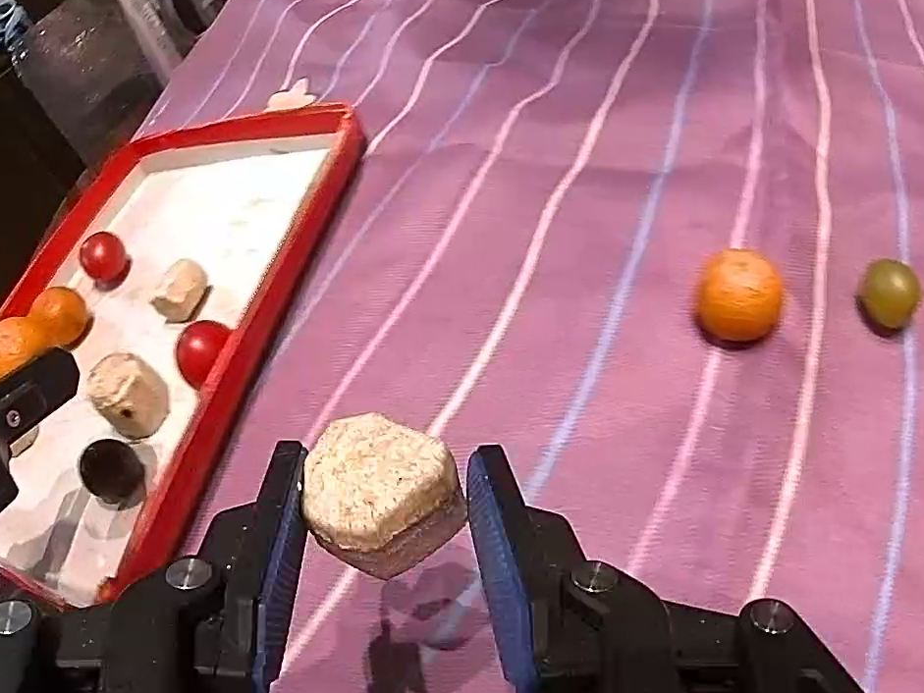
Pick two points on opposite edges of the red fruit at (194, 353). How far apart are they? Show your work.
Physical span ≈ 2.7 cm
Edge pixels: (182, 376), (213, 321)
Span in the image = √((213 - 182)² + (376 - 321)²) = 63 px
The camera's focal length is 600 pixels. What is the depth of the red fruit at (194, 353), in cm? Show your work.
Depth = focal length × physical span / span in the image = 600 × 2.7 / 63 = 25.7 cm
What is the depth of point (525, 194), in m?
0.28
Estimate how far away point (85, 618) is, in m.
0.07
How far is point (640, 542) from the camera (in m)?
0.16
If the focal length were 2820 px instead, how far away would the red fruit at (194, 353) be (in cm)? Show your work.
Depth = focal length × physical span / span in the image = 2820 × 2.7 / 63 = 120.9 cm
